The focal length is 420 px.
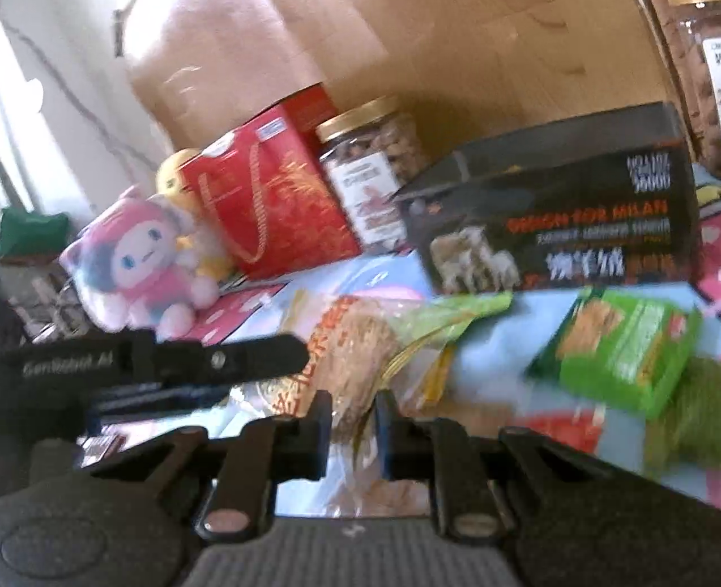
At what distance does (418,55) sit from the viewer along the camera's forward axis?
0.432 metres

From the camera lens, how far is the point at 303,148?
0.423 m

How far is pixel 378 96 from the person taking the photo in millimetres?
486

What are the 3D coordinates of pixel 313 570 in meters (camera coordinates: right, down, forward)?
(-0.006, 0.036, 0.047)

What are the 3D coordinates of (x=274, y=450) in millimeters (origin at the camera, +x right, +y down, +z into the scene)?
(-17, 32, 80)

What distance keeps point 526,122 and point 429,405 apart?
0.366 metres

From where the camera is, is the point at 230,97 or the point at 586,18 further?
the point at 230,97

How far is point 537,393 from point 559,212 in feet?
0.336

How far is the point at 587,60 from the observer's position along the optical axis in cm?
35.1

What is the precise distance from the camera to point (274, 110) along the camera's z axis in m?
0.406

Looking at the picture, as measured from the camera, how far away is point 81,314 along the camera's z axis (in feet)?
2.438

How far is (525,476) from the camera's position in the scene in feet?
0.216

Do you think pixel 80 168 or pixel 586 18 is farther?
pixel 80 168

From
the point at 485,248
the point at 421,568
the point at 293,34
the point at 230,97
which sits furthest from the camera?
the point at 230,97

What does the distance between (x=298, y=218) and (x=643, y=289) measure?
1.228ft

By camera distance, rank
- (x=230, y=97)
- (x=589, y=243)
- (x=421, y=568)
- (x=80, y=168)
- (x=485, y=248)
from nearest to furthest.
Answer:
(x=421, y=568) → (x=589, y=243) → (x=485, y=248) → (x=230, y=97) → (x=80, y=168)

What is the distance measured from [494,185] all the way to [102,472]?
235 mm

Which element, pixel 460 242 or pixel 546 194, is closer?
pixel 546 194

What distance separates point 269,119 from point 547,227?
1.025ft

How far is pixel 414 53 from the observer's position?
432mm

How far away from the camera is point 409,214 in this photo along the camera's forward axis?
0.286 m

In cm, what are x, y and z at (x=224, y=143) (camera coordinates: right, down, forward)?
(-15.8, -17.6, 45.6)

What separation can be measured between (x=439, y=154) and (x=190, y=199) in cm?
34.5
